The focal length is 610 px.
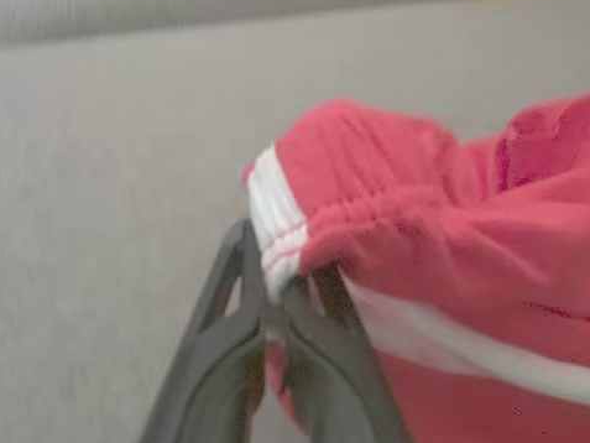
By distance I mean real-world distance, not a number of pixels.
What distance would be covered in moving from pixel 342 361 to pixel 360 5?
630mm

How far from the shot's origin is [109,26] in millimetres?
521

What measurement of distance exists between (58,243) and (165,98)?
0.12m

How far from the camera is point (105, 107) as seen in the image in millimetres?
308

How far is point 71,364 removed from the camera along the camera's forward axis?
198 mm

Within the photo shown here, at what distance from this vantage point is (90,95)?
0.32 meters

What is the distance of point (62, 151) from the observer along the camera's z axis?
0.28 meters

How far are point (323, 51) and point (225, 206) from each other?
17.2 centimetres

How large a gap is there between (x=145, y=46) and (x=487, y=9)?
0.29 meters

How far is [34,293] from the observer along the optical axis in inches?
8.45

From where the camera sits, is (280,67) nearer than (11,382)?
No

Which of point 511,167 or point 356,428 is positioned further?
point 511,167

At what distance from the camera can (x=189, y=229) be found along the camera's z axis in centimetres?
24.8

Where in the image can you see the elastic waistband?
(337,225)

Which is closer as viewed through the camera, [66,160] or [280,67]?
[66,160]

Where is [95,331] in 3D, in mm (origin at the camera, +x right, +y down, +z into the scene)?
(-69, 38, 208)

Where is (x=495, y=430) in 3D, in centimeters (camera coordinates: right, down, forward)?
(4.5, 4.7, 13.9)

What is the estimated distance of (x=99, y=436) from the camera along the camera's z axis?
183mm
